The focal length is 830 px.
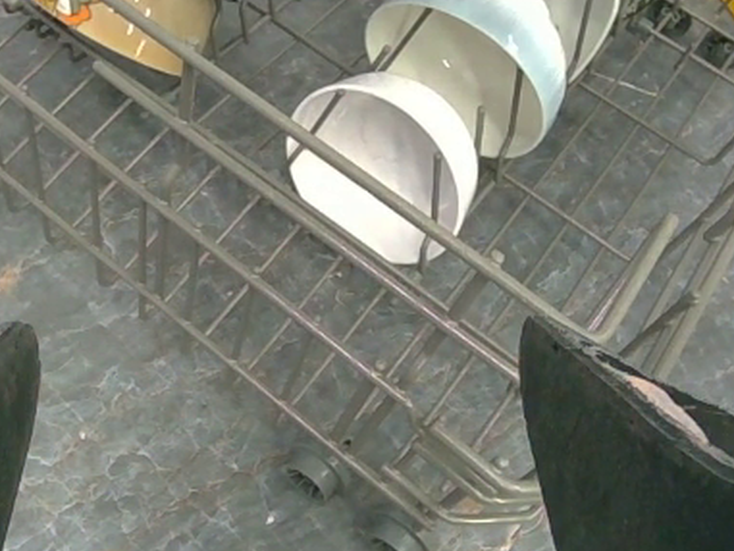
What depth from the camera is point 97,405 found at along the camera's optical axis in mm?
437

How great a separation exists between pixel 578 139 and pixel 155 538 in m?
0.39

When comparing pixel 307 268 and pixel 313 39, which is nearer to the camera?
pixel 307 268

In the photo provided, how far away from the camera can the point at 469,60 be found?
474 millimetres

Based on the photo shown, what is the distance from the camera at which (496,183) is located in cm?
56.2

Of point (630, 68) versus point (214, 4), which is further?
point (630, 68)

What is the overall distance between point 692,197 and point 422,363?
24.8 cm

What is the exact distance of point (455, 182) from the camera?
0.42 meters

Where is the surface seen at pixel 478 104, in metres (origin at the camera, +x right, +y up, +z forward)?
(0.063, 0.099, 0.485)

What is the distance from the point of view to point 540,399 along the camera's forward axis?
0.14m

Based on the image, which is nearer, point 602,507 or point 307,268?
point 602,507

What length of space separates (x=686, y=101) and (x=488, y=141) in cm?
23.3

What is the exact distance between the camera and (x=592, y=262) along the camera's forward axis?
1.798 ft

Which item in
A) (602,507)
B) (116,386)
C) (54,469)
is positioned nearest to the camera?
(602,507)

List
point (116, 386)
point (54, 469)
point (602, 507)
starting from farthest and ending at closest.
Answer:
1. point (116, 386)
2. point (54, 469)
3. point (602, 507)

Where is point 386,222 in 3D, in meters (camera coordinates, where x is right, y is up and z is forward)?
(0.010, 0.030, 0.476)

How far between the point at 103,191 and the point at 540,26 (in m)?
0.27

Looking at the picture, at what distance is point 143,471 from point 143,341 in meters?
0.07

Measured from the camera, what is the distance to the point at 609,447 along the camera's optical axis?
0.11 m

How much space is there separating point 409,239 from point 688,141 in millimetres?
275

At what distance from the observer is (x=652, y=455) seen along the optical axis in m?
0.10

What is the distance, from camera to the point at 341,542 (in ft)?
1.42

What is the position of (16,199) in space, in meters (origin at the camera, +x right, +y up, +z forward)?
(-0.213, 0.046, 0.486)
